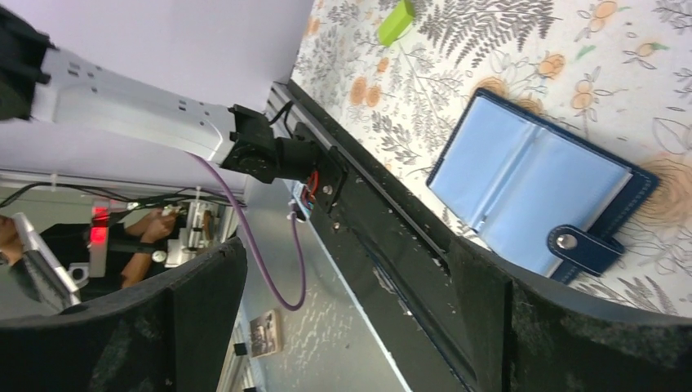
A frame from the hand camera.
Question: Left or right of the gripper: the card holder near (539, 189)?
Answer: right

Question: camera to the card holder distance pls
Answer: 24.8cm

